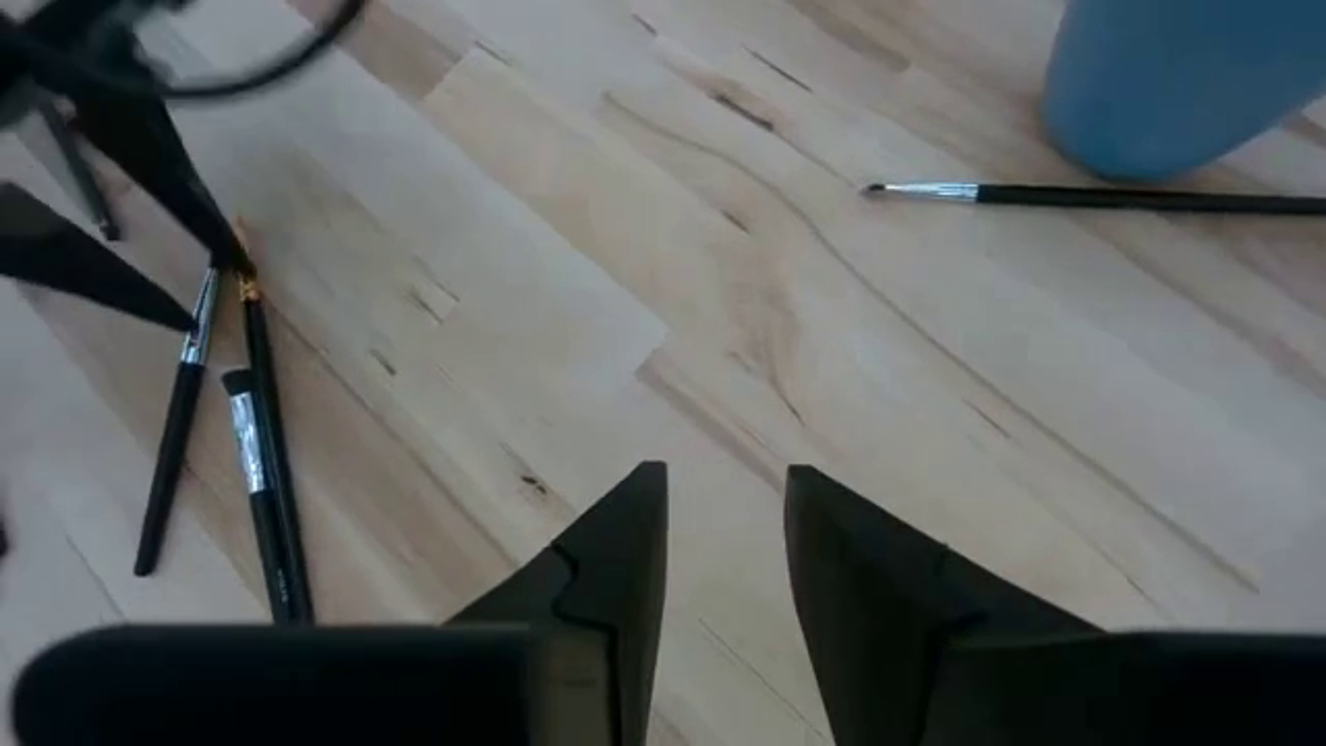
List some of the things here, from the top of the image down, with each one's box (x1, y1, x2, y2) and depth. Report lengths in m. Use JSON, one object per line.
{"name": "blue cup", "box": [1042, 0, 1326, 180], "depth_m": 0.176}
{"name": "black paintbrush", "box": [0, 182, 193, 332], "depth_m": 0.224}
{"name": "black paintbrush", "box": [135, 267, 220, 576], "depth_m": 0.267}
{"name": "black paintbrush", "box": [240, 274, 315, 624], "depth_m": 0.264}
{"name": "black paintbrush", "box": [222, 369, 298, 624], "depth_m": 0.257}

